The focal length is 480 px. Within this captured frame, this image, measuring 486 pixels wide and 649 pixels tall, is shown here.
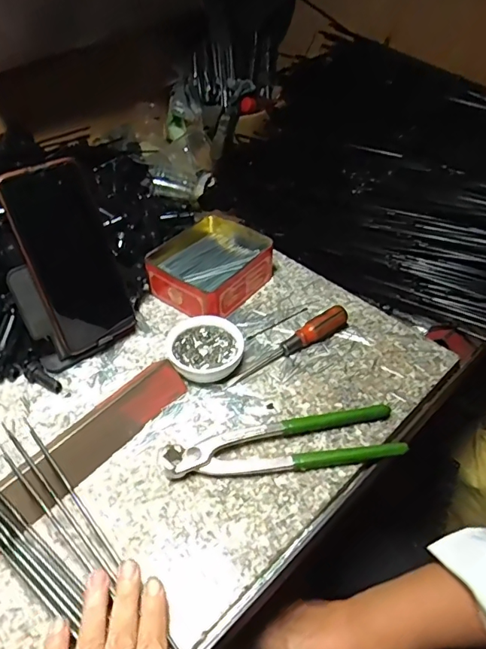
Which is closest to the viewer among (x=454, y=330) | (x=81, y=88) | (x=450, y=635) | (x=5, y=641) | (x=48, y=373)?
(x=5, y=641)

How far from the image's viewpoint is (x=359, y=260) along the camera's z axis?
59.1cm

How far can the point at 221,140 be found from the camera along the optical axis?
2.325 feet

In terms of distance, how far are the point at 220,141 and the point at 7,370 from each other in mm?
443

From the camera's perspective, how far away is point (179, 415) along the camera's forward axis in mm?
436

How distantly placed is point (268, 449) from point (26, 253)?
26.9 centimetres

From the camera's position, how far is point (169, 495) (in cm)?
38.2

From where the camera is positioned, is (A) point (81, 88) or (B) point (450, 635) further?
(A) point (81, 88)

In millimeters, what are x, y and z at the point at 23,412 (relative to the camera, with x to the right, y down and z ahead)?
(-198, 80, 438)

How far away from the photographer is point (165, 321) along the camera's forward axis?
52.7 centimetres

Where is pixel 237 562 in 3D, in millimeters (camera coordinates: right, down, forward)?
(-4, 170, 345)

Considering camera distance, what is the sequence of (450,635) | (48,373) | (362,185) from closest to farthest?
(450,635) → (48,373) → (362,185)

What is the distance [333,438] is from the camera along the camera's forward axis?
42.0 cm

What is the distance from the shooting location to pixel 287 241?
64.8cm

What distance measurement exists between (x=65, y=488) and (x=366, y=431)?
253 mm

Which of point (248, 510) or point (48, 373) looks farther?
point (48, 373)

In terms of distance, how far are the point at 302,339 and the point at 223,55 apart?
485 millimetres

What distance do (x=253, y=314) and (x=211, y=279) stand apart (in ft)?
0.20

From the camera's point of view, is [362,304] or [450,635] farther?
[362,304]

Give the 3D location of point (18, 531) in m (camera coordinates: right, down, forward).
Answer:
(-0.157, 0.144, 0.338)

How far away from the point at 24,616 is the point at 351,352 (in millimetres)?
351

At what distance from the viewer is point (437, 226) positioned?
0.58 metres

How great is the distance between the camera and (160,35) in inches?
26.73
